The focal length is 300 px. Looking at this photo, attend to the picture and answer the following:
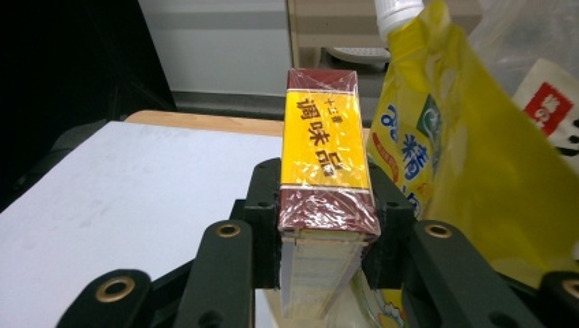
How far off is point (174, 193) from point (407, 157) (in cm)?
28.0

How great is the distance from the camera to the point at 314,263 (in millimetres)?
86

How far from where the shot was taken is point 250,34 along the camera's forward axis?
4.316 feet

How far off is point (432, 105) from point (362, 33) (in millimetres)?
1266

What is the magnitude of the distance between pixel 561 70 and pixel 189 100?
169.6cm

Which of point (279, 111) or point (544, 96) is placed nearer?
point (544, 96)

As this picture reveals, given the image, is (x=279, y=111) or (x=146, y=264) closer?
(x=146, y=264)

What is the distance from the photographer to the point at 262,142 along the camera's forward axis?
0.398 m

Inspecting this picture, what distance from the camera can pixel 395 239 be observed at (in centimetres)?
7.9

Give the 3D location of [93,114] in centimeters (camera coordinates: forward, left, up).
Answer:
(141.9, 93.9, 23.9)

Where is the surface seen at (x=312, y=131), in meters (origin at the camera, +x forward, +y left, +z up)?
(0.089, -0.007, 0.010)

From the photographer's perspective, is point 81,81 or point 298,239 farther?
point 81,81

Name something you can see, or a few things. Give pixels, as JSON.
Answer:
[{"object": "yellow pouch", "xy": [437, 157]}]

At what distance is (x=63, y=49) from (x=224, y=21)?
0.670m

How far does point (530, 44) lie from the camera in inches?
4.36

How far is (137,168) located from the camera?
38.5 cm

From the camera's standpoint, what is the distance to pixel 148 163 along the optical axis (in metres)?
0.390

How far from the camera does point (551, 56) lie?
106 millimetres
